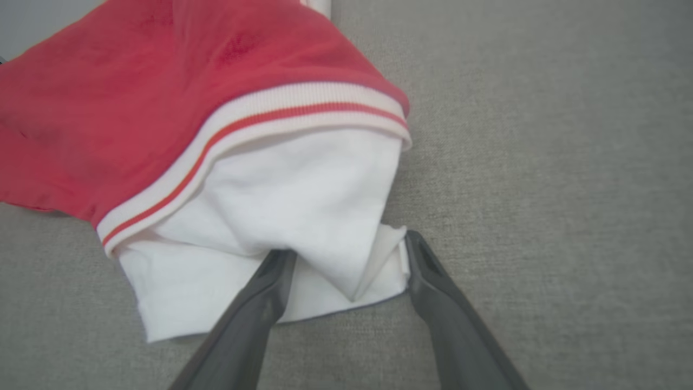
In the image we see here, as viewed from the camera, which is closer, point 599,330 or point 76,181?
point 599,330

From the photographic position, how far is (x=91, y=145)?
13.4 cm

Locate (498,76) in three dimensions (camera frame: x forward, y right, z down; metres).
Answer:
(0.118, 0.068, -0.053)

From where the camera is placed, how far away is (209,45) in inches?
3.89

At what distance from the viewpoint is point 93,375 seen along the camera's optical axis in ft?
0.33

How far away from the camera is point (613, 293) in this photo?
70mm

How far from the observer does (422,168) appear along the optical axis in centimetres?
10.4

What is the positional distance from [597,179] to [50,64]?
32.0 cm

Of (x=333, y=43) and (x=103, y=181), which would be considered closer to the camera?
(x=333, y=43)

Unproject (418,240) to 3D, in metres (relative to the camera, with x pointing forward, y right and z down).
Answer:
(0.088, 0.024, 0.015)

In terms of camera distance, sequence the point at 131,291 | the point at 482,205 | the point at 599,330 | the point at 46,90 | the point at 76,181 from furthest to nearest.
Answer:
the point at 46,90
the point at 76,181
the point at 131,291
the point at 482,205
the point at 599,330

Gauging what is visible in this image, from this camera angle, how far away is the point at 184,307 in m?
0.09

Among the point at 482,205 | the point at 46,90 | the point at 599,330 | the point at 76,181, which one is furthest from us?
the point at 46,90

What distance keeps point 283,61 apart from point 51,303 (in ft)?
0.55

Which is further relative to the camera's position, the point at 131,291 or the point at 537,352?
the point at 131,291

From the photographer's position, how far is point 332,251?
7.4cm

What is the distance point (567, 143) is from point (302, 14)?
0.10m

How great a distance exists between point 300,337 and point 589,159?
116 millimetres

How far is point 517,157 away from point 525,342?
61 millimetres

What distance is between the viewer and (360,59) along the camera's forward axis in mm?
91

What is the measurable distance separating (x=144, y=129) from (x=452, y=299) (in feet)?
0.52

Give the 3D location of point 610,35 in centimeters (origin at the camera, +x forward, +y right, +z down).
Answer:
(11.4, 12.0, -7.2)

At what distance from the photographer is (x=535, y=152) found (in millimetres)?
96
